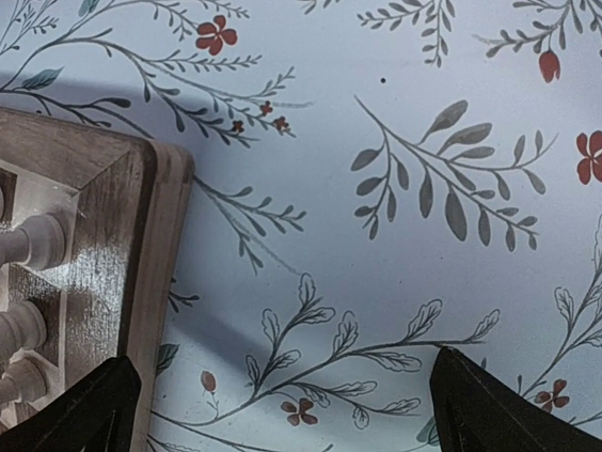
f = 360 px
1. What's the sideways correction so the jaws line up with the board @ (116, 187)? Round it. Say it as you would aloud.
four centimetres to the left
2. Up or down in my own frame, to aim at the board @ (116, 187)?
up
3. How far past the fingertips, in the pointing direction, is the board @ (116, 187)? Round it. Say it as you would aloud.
two centimetres
